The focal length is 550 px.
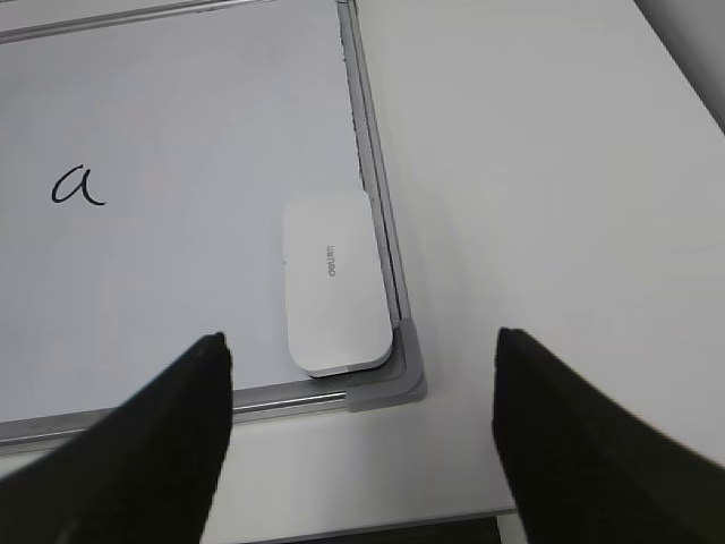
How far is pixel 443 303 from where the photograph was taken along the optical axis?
1.162 feet

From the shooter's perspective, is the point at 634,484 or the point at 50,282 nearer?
the point at 634,484

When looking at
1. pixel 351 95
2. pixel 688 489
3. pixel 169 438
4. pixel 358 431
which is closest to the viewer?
pixel 688 489

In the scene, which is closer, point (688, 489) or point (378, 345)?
point (688, 489)

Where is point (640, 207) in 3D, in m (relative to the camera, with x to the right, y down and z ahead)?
(0.188, -0.029, 0.382)

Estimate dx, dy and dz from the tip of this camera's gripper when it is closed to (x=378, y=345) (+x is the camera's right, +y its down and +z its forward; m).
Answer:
(0.009, 0.029, 0.198)

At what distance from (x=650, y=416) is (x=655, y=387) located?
0.73 inches

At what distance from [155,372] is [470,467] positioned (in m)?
0.195

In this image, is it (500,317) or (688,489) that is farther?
(500,317)

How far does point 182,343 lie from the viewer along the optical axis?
0.353 m

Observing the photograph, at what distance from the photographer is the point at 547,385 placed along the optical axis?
93 millimetres

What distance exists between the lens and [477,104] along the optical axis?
1.496 feet

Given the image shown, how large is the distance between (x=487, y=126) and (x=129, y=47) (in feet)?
1.156

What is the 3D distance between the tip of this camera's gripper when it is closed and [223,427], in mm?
30

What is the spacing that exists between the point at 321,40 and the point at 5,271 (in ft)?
1.067

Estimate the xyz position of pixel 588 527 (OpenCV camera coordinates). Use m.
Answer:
(0.030, 0.037, 0.076)

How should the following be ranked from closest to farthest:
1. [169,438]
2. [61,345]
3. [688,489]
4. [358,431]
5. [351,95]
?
[688,489]
[169,438]
[358,431]
[61,345]
[351,95]

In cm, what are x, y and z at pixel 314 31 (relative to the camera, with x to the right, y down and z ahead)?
(-4.8, -20.8, 52.9)

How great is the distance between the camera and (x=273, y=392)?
32.3 centimetres

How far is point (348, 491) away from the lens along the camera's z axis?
0.977 feet

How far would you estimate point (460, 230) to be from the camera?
0.385m

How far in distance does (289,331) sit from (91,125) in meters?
0.286

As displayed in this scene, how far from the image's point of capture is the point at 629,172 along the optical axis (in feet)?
1.314

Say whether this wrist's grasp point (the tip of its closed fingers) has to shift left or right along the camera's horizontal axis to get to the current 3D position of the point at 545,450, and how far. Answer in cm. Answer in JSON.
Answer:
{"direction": "right", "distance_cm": 3.1}

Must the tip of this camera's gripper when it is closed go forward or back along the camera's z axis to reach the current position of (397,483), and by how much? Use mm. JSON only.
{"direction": "forward", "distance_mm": 177}

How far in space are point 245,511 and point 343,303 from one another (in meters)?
0.127

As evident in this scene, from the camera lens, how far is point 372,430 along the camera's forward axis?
0.314 m
